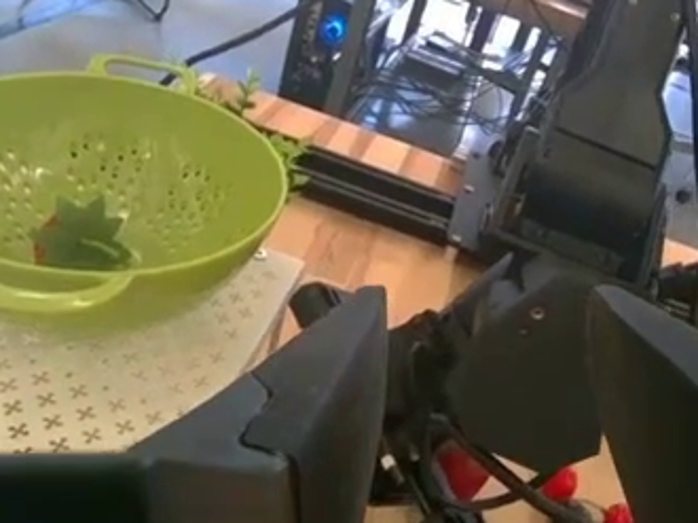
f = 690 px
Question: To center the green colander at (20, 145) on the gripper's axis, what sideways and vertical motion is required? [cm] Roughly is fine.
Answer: 20 cm to the left / 3 cm down.

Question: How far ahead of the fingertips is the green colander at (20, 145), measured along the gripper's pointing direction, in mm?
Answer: Approx. 207 mm.

